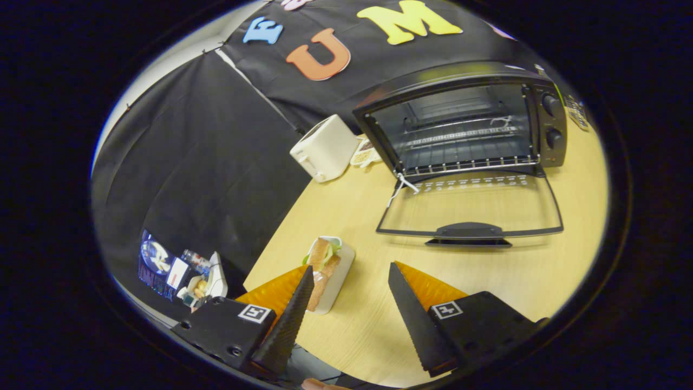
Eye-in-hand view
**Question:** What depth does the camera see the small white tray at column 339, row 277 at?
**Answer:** 24.4 centimetres

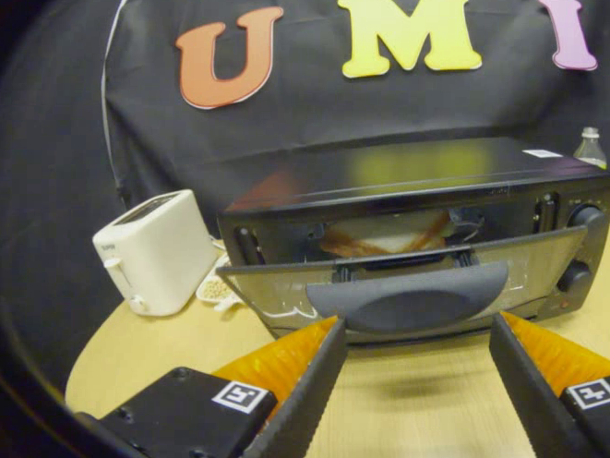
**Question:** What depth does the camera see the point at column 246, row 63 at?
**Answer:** 65.0 centimetres

